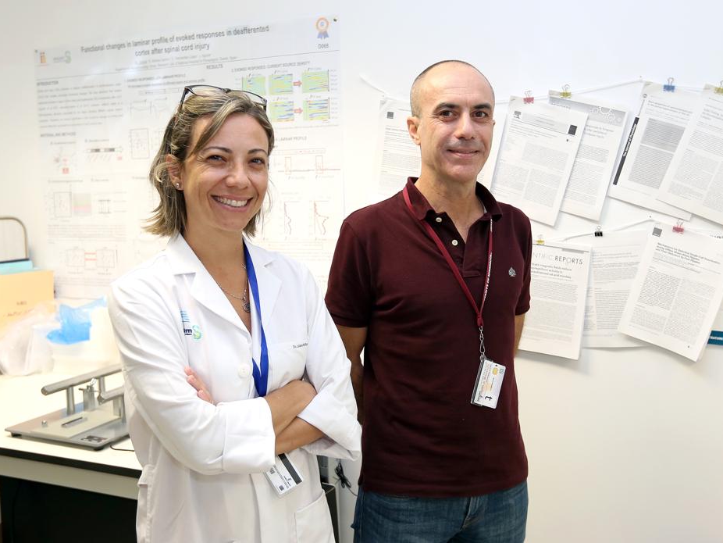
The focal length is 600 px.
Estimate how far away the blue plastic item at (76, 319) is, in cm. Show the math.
Opposite edges: (48, 339), (105, 300)
Real span ≈ 27.0 cm
Apparent span = √((105 − 48)² + (339 − 300)²) = 69 px
Depth = focal length × real span / apparent span = 600 × 27.0 / 69 = 234.8 cm
